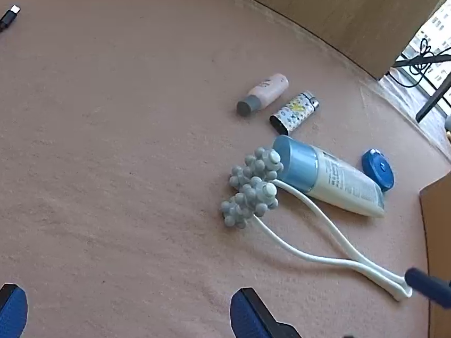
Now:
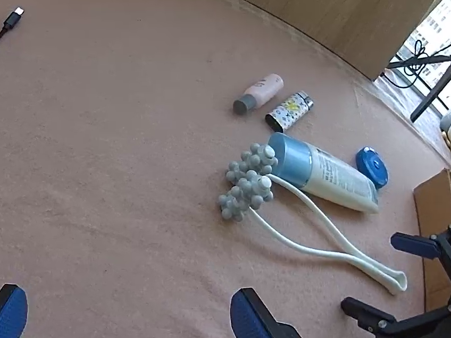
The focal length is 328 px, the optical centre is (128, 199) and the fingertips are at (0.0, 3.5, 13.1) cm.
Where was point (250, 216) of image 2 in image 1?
[254, 223]
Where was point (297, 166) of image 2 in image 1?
[302, 171]
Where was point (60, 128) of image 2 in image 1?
[58, 131]
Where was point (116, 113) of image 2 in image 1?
[116, 115]
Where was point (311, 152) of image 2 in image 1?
[317, 156]
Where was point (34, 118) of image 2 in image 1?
[31, 121]
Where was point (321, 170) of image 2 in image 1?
[327, 174]
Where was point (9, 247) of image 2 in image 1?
[3, 258]
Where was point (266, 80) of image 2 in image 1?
[270, 80]
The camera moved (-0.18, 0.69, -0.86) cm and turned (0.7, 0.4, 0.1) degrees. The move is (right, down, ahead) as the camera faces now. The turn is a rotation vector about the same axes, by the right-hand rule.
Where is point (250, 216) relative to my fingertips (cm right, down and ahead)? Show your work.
In image 1: (254, 223)
Lens distortion: small
Corrected for the turn = (254, 223) rotated by (-0.7, -0.4, -0.1) degrees = (252, 227)
Parallax in y = 227 - 216 = 11 px
Pixels from centre = 227 - 199 = 28 px
Depth = (focal length · move down - pixels from centre · move ahead) / parallax = (328 · 0.69 - 28 · (-0.86)) / 11 = (226.32 - (-24.08)) / 11 = 250.4 / 11 = 22.8 cm
Right of the camera ≈ 8.9 cm
Down from the camera ≈ 1.2 cm
From the fingertips = (right, down, depth) - fingertips = (8.9, 1.2, 22.8) - (0.0, 3.5, 13.1) = (8.9, -2.3, 9.7) cm
Would closing now pinch that exact spot? no
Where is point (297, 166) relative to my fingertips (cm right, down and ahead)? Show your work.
In image 1: (302, 171)
Lens distortion: too large to triangulate
Estimated depth ≈ 23.4 cm
Right of the camera ≈ 13.3 cm
Down from the camera ≈ -2.6 cm
From the fingertips = (right, down, depth) - fingertips = (13.3, -2.6, 23.4) - (0.0, 3.5, 13.1) = (13.3, -6.1, 10.3) cm
Would closing now pinch that exact spot? no
